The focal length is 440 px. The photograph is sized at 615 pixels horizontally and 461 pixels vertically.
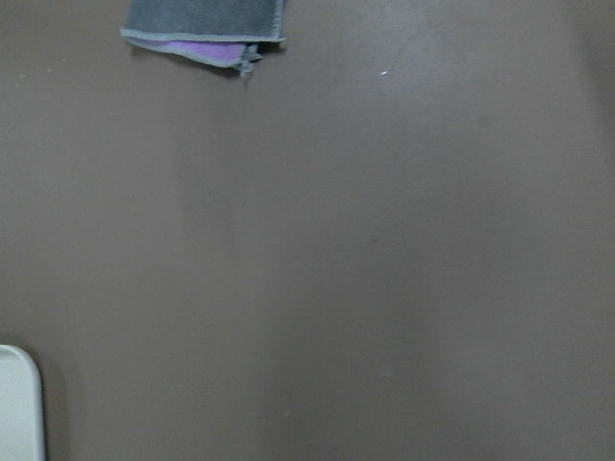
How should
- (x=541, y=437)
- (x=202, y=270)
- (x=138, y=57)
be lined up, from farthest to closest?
(x=138, y=57) → (x=202, y=270) → (x=541, y=437)

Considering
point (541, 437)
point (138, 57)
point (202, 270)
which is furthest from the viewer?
point (138, 57)

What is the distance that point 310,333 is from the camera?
12.68 inches

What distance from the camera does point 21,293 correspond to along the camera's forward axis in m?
0.376

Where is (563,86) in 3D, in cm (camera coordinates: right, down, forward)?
(17.2, -9.6, 30.0)

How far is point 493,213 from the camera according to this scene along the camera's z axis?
0.302 m

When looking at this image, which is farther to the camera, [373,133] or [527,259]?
[373,133]

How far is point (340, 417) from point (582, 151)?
0.802 ft

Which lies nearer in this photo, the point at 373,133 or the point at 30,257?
the point at 373,133

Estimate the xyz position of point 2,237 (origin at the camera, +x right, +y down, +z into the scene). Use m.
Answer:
(-0.266, 0.008, 0.384)

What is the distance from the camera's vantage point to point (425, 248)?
1.017ft

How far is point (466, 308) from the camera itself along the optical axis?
0.301 m

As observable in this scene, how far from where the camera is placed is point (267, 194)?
338 millimetres

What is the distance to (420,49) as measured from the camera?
1.058ft

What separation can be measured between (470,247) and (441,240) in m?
0.019

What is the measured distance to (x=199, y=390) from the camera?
13.23 inches

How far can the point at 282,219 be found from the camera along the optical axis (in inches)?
13.13

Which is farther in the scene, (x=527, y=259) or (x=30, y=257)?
(x=30, y=257)

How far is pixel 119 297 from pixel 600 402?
0.349 meters

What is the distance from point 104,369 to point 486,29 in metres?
0.386

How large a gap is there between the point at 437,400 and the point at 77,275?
0.296m

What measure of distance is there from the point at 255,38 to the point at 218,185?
0.116 m

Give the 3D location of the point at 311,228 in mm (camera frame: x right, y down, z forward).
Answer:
(2, -1, 328)
